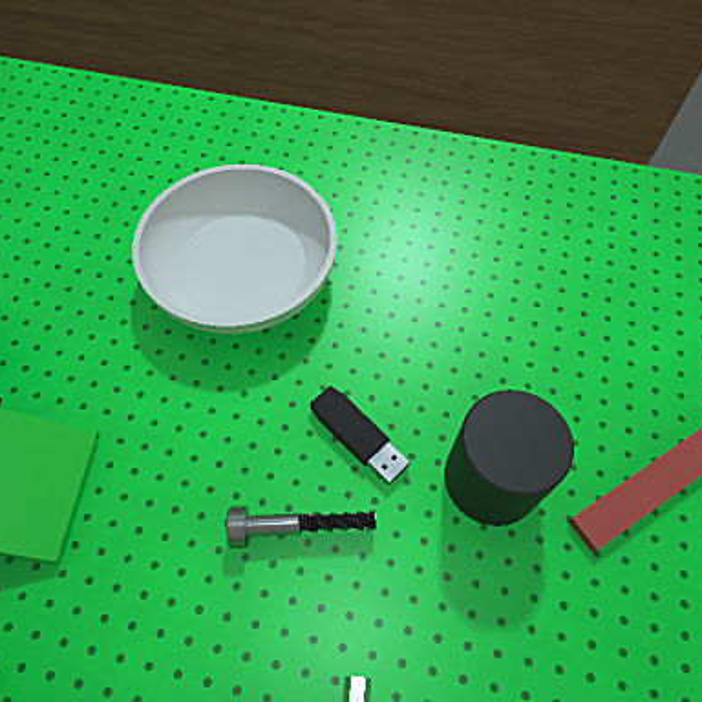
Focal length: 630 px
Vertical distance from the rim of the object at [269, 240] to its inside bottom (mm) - 18 mm
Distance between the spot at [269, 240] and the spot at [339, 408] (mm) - 94 mm
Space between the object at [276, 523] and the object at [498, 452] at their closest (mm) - 30 mm
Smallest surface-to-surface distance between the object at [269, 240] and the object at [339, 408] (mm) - 34 mm
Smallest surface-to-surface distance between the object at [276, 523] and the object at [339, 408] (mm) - 12 mm
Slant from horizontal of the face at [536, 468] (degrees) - 0 degrees
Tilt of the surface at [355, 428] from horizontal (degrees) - 0 degrees
